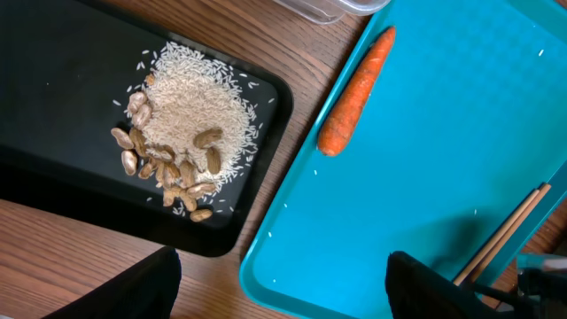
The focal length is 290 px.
> Suppose a robot must pull the teal plastic serving tray at (457,145), not push it, so it lines up with the image centre. Which side of the teal plastic serving tray at (457,145) should the gripper hold, right or left?
left
> Which way does the black tray at (73,42) travel if it's shoved outward, away from the photo's middle, left or right?
left
> Suppose you trimmed away the right half of the picture. Would most of the black tray at (73,42) remain?
yes
